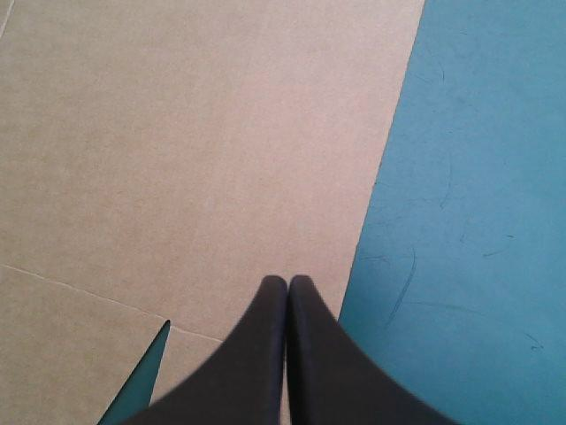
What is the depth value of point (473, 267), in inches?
10.3 inches.
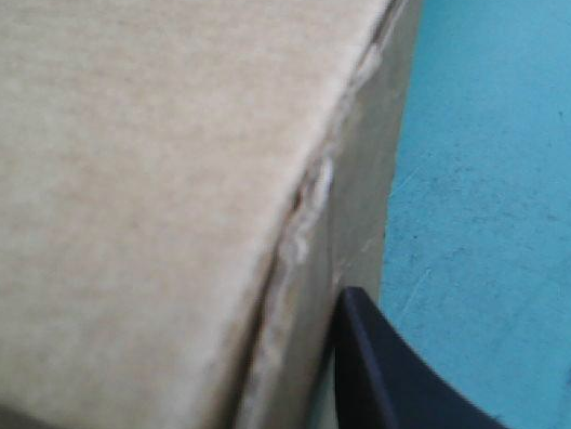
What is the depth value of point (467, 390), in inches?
9.1 inches.
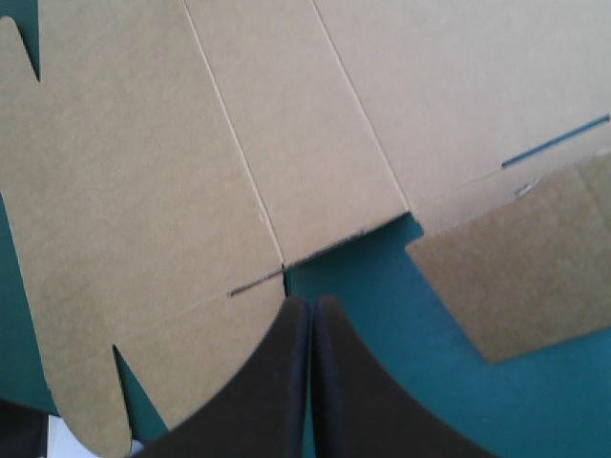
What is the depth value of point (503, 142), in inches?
11.1 inches.
